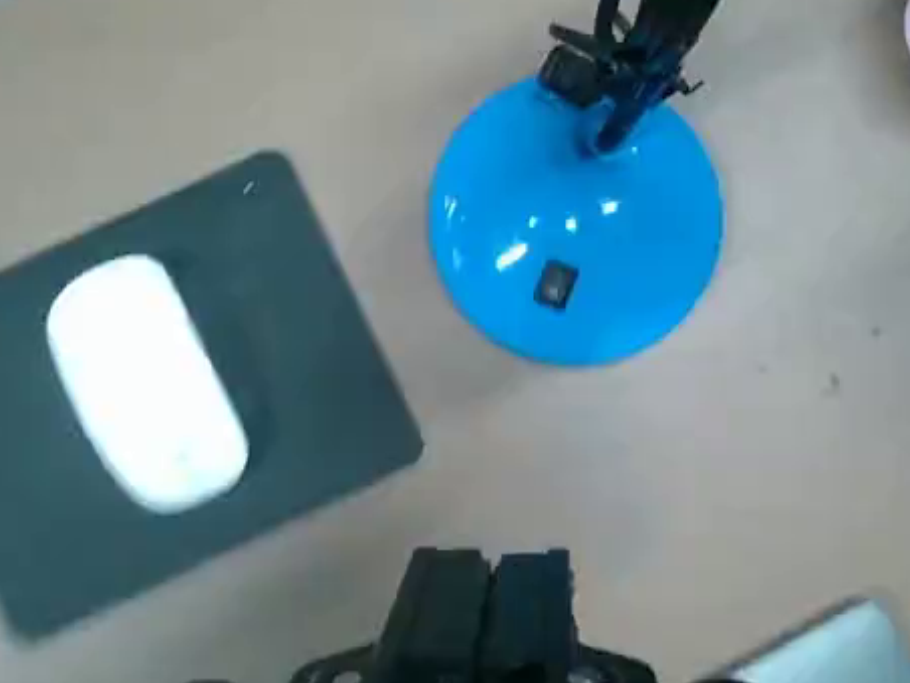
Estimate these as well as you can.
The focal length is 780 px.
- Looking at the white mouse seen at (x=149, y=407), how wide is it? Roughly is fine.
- ~2 inches
